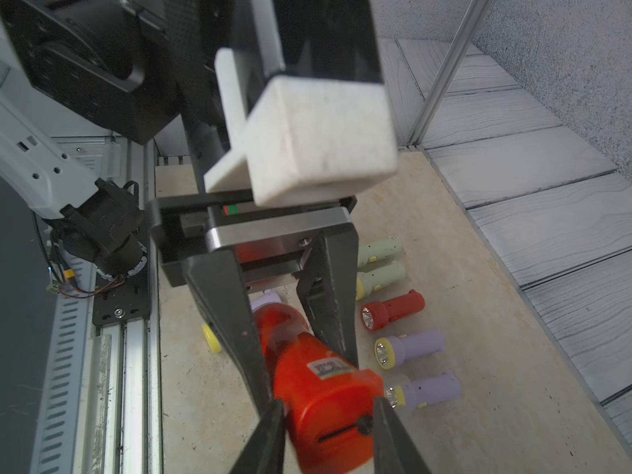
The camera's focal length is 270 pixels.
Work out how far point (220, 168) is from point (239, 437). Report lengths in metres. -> I'd say 0.376 m.
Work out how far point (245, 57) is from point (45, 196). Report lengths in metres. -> I'd say 0.364 m.
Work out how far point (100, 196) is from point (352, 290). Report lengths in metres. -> I'd say 0.361 m.
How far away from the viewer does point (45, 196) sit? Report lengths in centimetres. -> That's 30.7 cm.
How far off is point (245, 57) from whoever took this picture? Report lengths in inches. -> Its depth is about 2.6 in.
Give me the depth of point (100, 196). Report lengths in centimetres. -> It's about 34.6 cm away.
